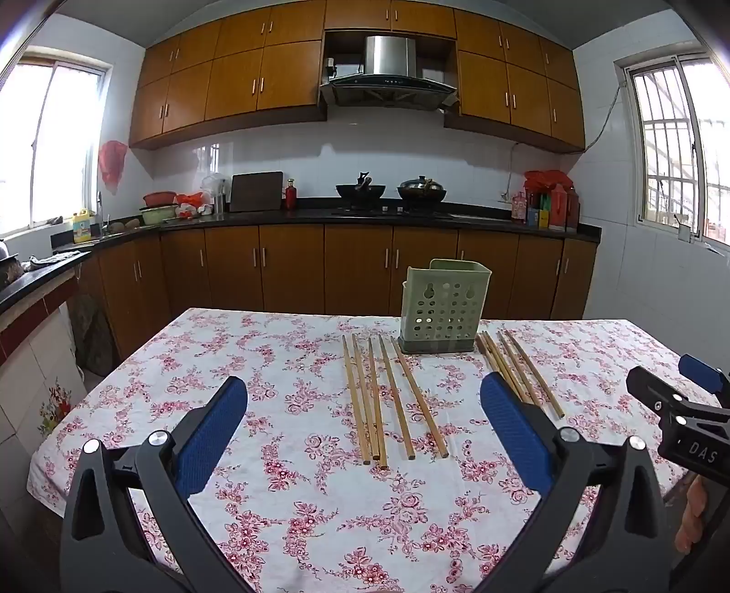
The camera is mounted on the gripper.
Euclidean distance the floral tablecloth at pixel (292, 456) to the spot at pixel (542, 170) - 2.6 m
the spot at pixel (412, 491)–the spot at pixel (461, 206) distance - 2.1 m
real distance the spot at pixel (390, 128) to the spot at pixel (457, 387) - 2.0 m
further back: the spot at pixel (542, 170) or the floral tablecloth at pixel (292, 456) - The spot at pixel (542, 170)
